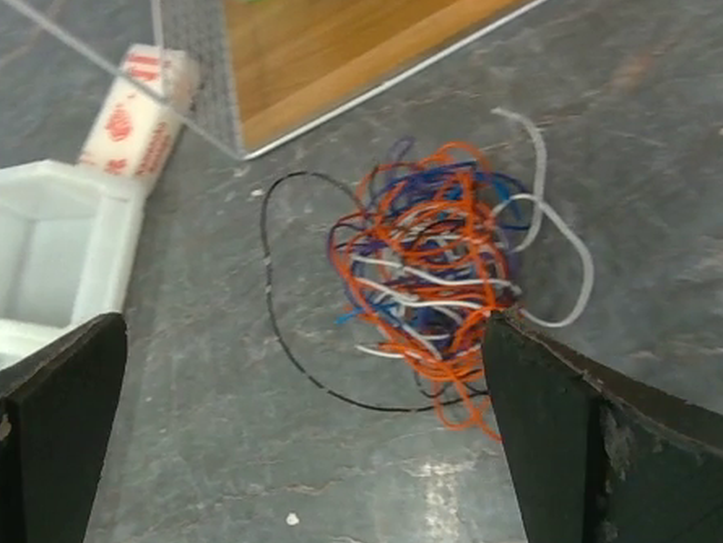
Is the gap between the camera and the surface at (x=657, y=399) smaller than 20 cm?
yes

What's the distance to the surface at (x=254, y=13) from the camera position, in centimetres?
Approximately 44.8 cm.

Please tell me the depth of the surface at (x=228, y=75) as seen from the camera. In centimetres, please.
Its depth is about 45.2 cm.

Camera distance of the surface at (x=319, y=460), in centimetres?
34.7 cm or so.

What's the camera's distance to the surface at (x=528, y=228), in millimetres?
The surface at (x=528, y=228) sits about 321 mm away.

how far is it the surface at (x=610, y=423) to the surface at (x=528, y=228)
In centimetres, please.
Around 23.6 cm, point to point.

